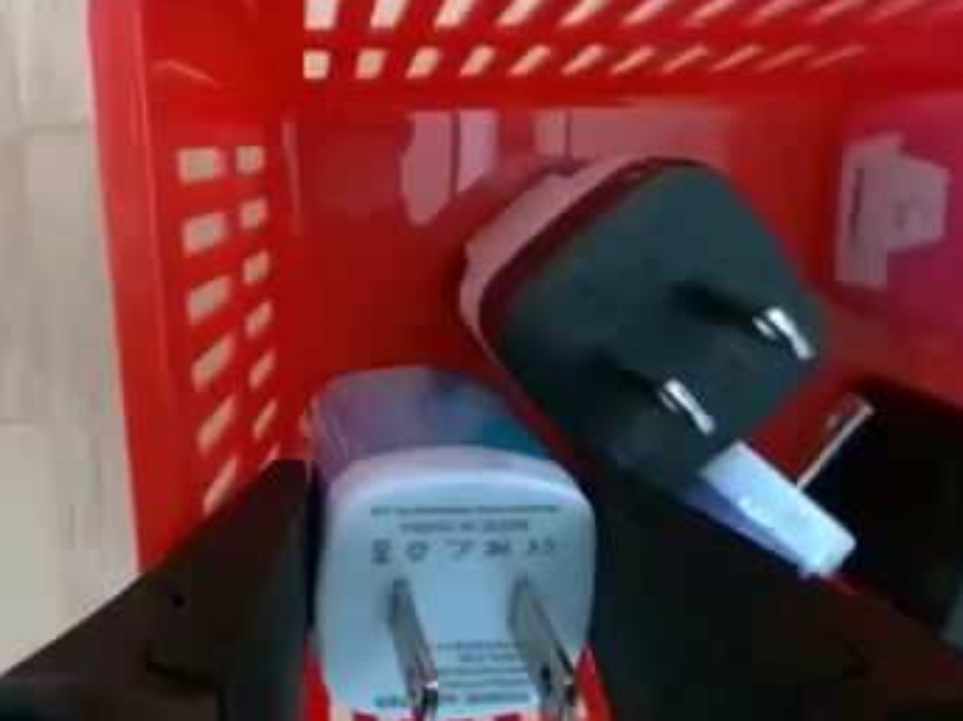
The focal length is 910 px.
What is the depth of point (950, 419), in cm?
12.5
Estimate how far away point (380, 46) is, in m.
0.102
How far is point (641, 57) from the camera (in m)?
0.112
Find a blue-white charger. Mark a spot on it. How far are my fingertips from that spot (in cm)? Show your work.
Where the fingertips would meet: at (440, 497), depth ≈ 10.9 cm
Blue-white charger: at (439, 554), depth ≈ 8.9 cm
Forward = object depth - fingertip depth = 8.9 - 10.9 = -2.0 cm
Right of the fingertips ≈ -0.2 cm
Down from the fingertips ≈ 0.2 cm
Distance = √(forward² + right² + down²) = √((-2.0)² + (-0.2)² + 0.2²) = 2.0 cm
